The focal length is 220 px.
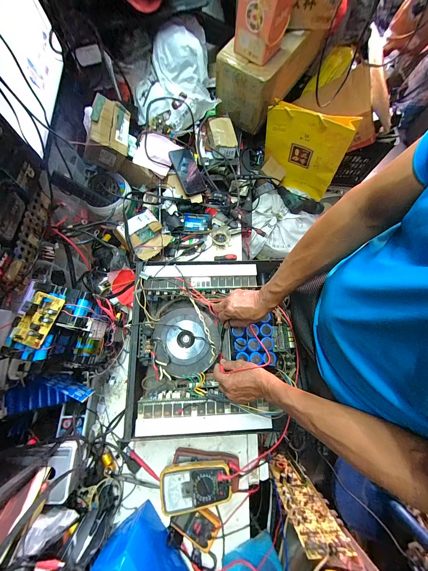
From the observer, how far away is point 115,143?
23.52 inches

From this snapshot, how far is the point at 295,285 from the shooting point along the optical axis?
1.450 feet

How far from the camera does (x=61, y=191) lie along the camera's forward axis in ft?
2.009

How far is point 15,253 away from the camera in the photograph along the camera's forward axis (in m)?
0.488

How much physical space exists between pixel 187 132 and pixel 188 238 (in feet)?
1.198

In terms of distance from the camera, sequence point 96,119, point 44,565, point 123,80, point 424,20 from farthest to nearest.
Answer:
1. point 424,20
2. point 123,80
3. point 96,119
4. point 44,565

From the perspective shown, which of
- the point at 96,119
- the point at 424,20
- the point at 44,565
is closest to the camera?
the point at 44,565

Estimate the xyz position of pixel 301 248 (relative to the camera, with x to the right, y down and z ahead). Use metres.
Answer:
(0.163, -0.069, 0.410)

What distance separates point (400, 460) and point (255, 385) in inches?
9.48

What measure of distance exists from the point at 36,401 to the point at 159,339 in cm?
29.0

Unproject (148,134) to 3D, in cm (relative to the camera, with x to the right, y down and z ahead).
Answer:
(-21.6, -49.6, 72.3)

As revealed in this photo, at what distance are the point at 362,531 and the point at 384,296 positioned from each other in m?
1.050

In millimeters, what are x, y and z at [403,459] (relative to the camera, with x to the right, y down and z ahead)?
(248, 227, 287)

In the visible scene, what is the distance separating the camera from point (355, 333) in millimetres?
318

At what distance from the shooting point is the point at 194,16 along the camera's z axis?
67.7 centimetres

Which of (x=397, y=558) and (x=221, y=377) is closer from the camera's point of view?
(x=221, y=377)

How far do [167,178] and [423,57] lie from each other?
1221mm

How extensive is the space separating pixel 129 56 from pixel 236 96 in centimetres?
36.2

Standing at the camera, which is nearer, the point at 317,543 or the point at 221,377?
the point at 221,377

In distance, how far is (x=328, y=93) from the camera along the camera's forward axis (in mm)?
933

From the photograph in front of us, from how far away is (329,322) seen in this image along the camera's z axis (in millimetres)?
366

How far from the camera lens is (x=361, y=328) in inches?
11.93
